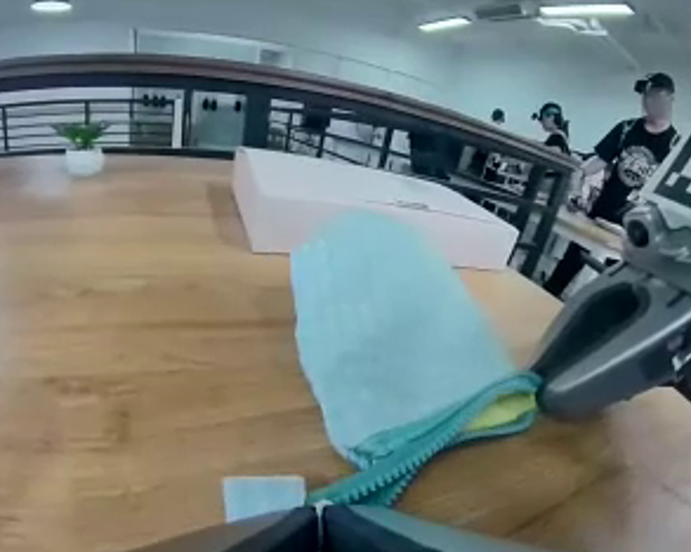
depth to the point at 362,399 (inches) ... 6.4
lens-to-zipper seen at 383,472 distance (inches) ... 5.2
